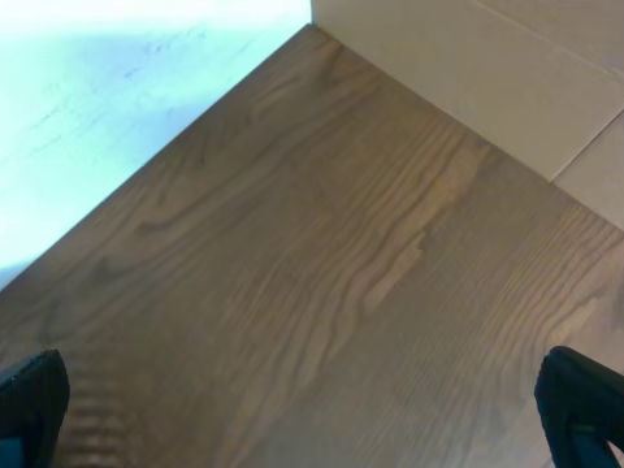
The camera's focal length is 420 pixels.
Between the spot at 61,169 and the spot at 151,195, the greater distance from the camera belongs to the spot at 151,195.
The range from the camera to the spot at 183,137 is 23in.
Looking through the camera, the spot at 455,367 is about 18in away.
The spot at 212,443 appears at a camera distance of 18in.
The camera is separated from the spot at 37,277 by 21in.
